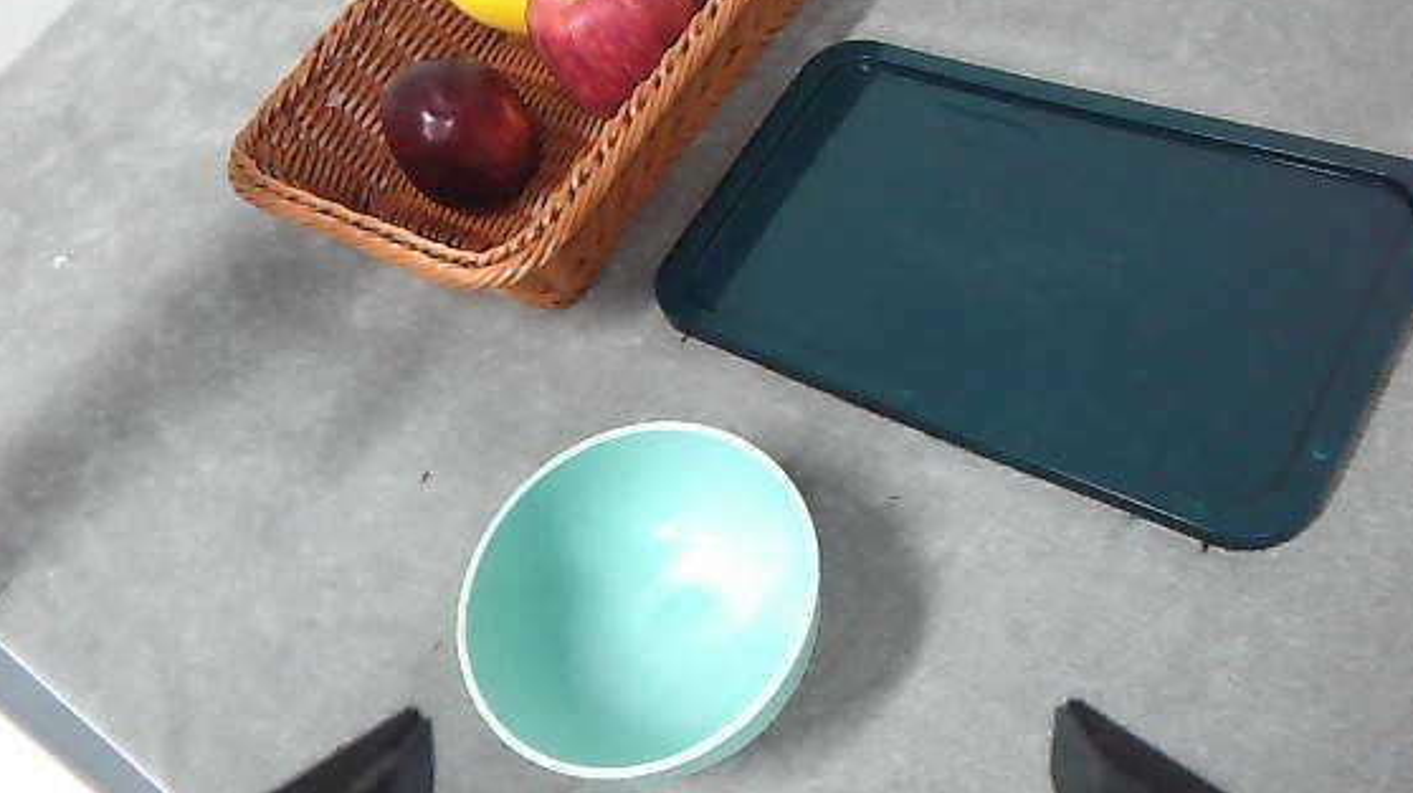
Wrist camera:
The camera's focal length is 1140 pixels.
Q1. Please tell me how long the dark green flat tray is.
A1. 270 millimeters.

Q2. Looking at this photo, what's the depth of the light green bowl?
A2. 416 millimeters.

